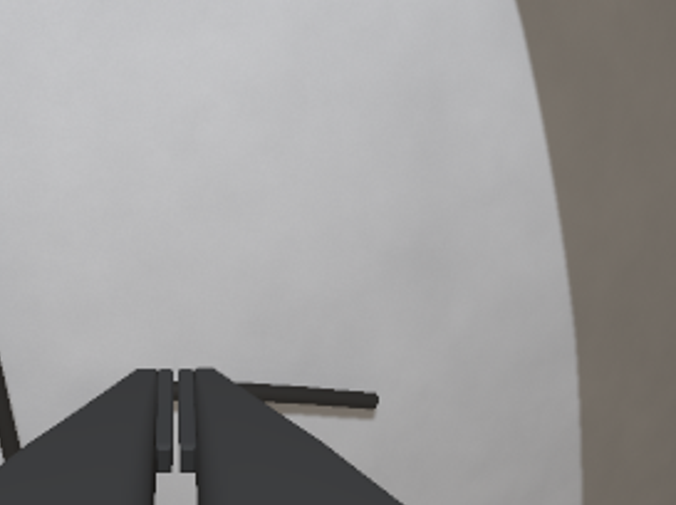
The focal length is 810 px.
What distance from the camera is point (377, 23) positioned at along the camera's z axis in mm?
245

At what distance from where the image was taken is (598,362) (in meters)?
0.352

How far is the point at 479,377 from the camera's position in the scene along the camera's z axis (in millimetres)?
316

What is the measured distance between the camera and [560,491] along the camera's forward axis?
1.221 ft

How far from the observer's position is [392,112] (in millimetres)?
258
